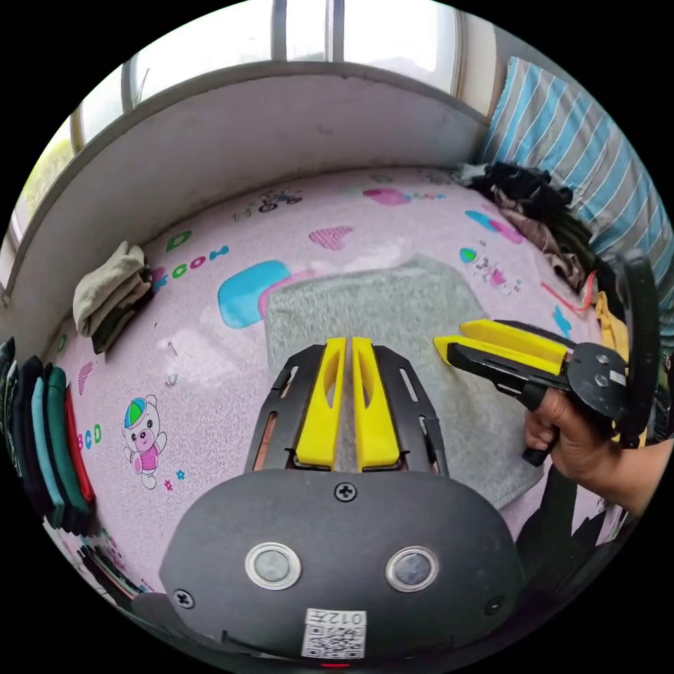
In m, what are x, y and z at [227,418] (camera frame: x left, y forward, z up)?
(0.165, 0.253, -0.112)

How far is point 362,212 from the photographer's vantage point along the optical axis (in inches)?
19.42

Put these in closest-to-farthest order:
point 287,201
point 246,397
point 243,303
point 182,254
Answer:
point 246,397 < point 243,303 < point 182,254 < point 287,201

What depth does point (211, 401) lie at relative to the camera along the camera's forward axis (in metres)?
0.262

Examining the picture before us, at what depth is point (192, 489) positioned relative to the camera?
198 millimetres

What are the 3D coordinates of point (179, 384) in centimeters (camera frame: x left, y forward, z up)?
(27.7, 27.2, -7.3)

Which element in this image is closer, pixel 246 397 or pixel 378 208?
pixel 246 397

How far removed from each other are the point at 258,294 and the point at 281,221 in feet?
0.885

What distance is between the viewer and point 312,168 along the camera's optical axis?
651 millimetres

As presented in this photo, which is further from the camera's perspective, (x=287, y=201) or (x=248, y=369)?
(x=287, y=201)

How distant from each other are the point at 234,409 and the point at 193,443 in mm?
93

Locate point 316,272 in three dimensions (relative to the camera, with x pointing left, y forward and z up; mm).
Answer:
(44, 377, 137)

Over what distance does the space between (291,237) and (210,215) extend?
41.3 centimetres

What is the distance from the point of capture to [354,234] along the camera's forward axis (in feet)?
1.438

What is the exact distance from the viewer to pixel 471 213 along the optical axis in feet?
1.815

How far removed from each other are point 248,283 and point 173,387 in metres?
0.245

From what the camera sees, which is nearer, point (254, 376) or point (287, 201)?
point (254, 376)

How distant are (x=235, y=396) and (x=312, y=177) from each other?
0.845 metres

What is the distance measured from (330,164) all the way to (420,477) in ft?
3.403

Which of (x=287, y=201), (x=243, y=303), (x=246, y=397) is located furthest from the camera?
(x=287, y=201)

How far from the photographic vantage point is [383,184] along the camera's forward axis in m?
0.611

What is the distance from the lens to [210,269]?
395 mm

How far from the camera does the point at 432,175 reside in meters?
0.736
